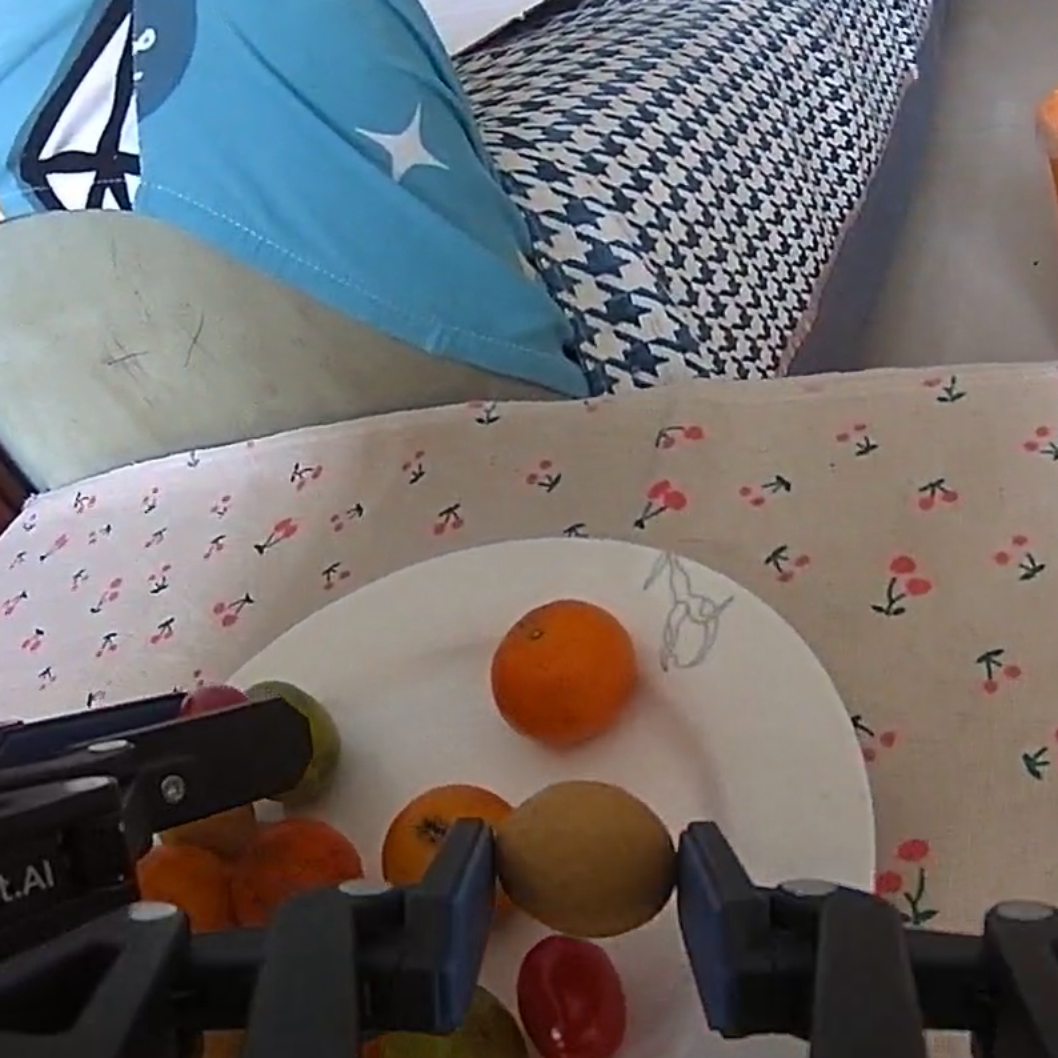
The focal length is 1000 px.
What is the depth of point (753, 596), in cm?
22.6
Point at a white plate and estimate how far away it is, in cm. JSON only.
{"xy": [737, 728], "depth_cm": 20.9}
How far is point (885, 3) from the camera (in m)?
0.85
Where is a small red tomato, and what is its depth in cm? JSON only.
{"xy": [574, 1017], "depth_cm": 16.7}
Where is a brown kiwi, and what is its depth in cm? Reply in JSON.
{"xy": [581, 854], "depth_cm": 13.5}
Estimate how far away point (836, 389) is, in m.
0.29
